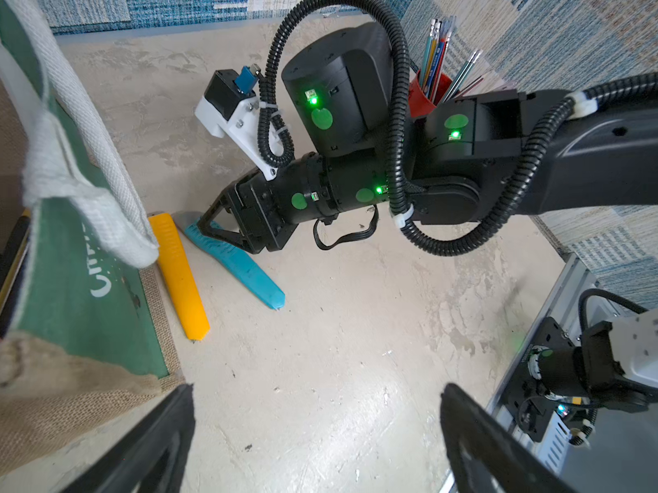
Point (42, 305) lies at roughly 0.077 m from the camera.
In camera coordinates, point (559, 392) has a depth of 0.407 m.
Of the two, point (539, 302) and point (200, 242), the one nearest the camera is point (200, 242).
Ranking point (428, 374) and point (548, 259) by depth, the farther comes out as point (548, 259).
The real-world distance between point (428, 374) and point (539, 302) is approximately 0.294 m.
